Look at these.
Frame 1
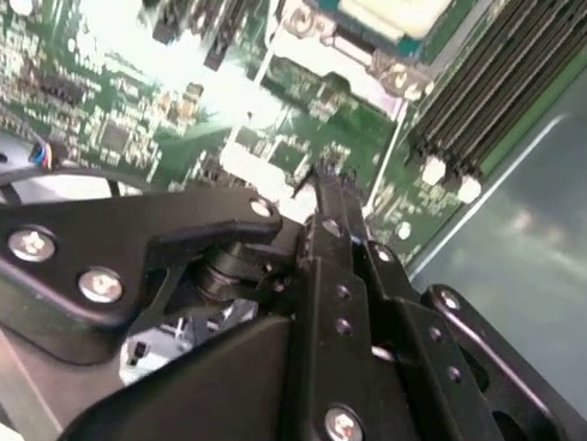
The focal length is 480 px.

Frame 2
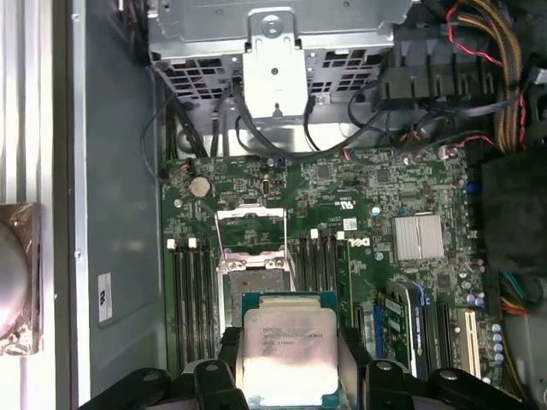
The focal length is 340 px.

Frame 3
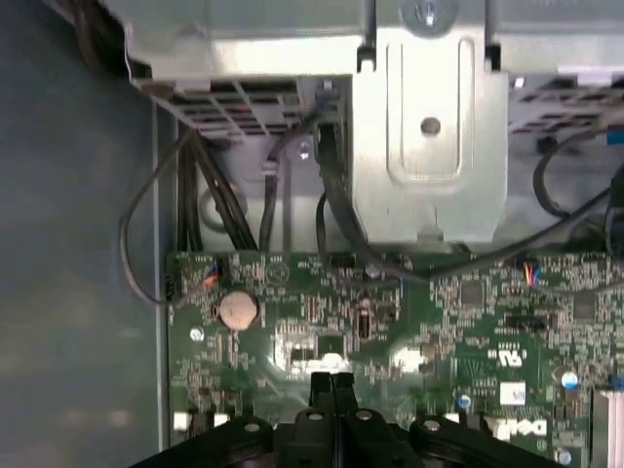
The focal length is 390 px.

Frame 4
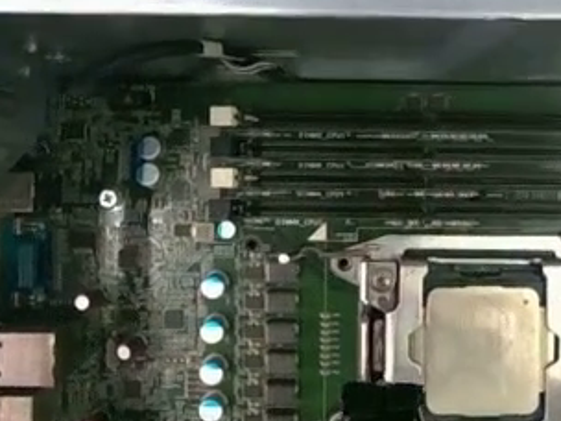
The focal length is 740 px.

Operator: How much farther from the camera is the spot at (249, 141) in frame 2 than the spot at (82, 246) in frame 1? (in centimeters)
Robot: 28.0 centimetres
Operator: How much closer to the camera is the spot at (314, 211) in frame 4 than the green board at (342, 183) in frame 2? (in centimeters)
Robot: 8.0 centimetres
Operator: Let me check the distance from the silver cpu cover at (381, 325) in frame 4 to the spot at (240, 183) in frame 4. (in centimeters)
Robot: About 6.8 centimetres
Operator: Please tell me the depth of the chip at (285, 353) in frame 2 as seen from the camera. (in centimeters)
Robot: About 15.0 centimetres
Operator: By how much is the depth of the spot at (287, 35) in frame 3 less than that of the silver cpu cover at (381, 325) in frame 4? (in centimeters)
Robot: 13.1 centimetres
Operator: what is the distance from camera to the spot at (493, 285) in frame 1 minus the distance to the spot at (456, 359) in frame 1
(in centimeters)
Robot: About 11.0 centimetres
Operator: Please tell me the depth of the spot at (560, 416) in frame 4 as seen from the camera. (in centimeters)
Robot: About 24.9 centimetres
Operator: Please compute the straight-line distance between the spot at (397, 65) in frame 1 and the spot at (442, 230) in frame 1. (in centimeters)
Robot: About 9.2 centimetres
